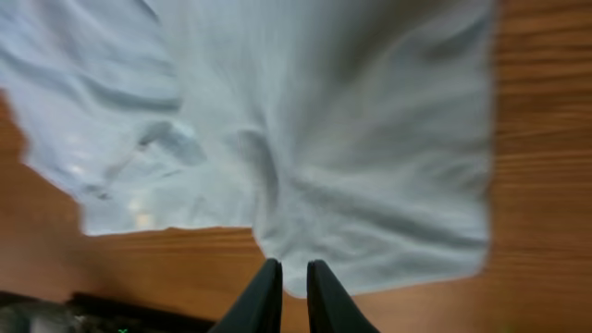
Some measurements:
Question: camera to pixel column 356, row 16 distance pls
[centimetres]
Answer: 14.4 centimetres

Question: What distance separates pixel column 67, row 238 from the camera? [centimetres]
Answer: 38.8 centimetres

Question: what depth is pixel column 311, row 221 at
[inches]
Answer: 9.4 inches

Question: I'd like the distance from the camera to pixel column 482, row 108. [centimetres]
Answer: 15.3 centimetres

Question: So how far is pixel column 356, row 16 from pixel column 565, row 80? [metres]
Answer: 0.100 metres

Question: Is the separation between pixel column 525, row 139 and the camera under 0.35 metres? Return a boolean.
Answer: True

